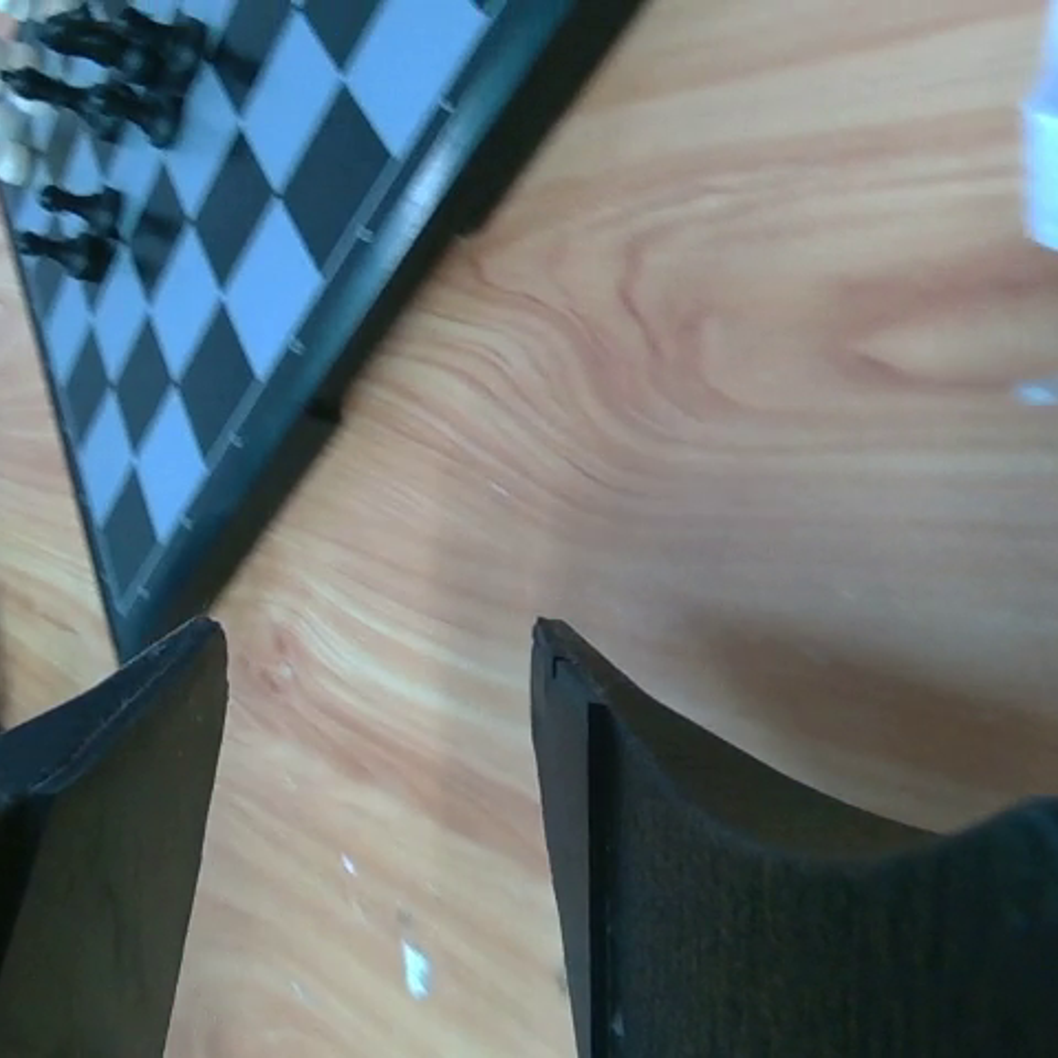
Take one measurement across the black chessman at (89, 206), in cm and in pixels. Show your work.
Physical size ≈ 2.4 cm
Opposite edges: (40, 192), (120, 215)
Size in the image = √((120 - 40)² + (215 - 192)²) = 83 px
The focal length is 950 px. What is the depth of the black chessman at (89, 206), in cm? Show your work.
Depth = focal length · physical size / size in the image = 950 · 2.4 / 83 = 27.5 cm
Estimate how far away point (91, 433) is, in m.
0.31
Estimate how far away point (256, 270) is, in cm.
23.1
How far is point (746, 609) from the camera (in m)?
0.15
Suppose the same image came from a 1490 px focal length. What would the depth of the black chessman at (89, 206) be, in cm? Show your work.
Depth = focal length · physical size / size in the image = 1490 · 2.4 / 83 = 43.1 cm
